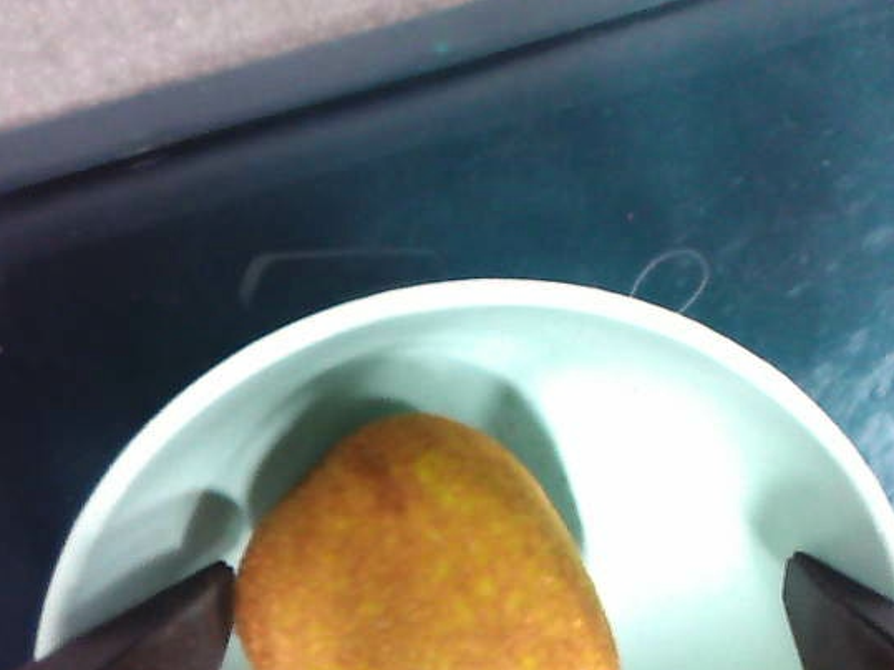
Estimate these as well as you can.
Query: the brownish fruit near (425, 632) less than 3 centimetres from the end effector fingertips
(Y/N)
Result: Y
